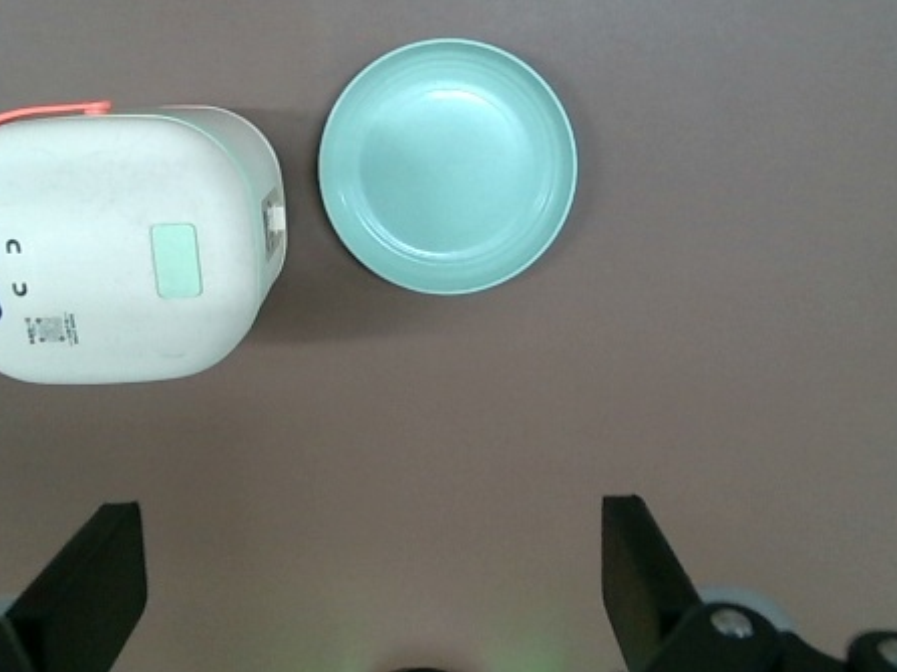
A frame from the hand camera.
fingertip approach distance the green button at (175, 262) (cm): 29
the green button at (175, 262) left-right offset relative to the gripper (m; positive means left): +0.14
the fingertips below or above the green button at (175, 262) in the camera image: below
